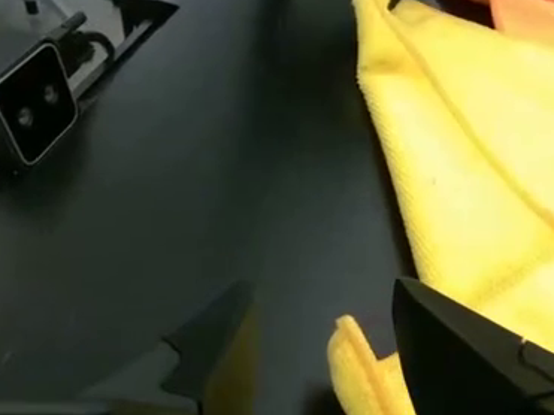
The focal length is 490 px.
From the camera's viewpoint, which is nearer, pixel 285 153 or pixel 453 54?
pixel 285 153

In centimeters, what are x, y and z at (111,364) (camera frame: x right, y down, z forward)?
(-5.9, 5.6, 17.1)

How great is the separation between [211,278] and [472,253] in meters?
0.117

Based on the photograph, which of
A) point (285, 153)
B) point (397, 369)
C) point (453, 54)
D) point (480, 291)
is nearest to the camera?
point (397, 369)

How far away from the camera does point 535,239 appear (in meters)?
0.226

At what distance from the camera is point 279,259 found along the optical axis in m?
0.209

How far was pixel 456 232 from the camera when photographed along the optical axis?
223mm

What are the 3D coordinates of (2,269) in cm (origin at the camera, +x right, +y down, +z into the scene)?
(-10.9, 2.5, 19.0)

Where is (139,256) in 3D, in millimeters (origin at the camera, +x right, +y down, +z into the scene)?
(-57, 20, 202)

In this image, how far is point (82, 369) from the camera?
169 mm

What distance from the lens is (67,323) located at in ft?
0.589

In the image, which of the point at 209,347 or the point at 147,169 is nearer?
the point at 209,347

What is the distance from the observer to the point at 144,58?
0.288m

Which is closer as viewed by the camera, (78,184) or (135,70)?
(78,184)

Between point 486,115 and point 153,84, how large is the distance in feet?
0.633

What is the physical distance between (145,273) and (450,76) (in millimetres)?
219

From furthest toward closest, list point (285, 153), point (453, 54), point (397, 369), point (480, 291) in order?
point (453, 54) → point (285, 153) → point (480, 291) → point (397, 369)

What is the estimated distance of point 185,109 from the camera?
0.264 m

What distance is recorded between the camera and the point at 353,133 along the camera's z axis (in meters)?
0.267

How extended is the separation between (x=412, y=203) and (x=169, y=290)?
0.119 metres

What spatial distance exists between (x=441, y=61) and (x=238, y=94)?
0.133 metres

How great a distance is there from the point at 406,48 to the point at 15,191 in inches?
9.20

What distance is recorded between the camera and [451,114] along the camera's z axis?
0.914 ft
